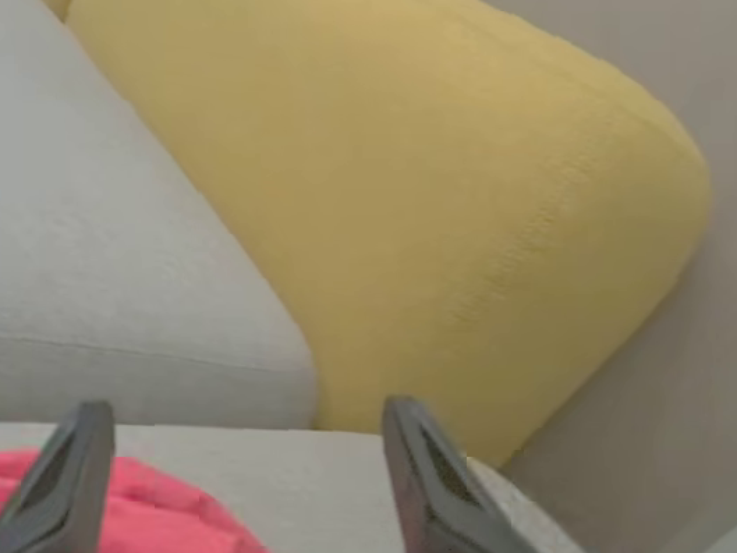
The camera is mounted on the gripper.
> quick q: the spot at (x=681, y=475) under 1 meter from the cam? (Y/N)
Y
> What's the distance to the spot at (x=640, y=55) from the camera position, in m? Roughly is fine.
That's 0.92 meters.
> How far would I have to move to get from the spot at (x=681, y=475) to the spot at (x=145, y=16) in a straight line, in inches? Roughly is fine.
Straight line: 39 inches.
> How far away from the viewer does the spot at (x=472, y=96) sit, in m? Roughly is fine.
That's 0.67 meters.
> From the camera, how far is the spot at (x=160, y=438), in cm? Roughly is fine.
That's 37 centimeters.
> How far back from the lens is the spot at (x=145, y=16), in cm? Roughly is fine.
The depth is 110 centimeters.
